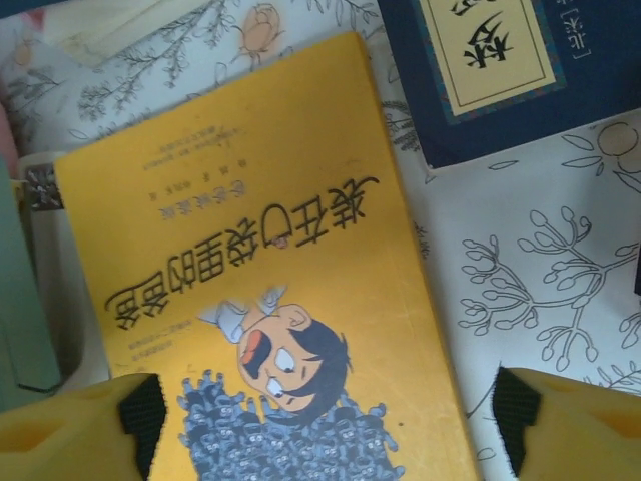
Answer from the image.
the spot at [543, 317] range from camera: 0.129 m
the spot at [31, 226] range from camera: 0.192 m
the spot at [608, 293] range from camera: 0.123 m
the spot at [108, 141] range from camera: 0.168 m
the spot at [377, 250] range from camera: 0.135 m
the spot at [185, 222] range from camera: 0.158 m
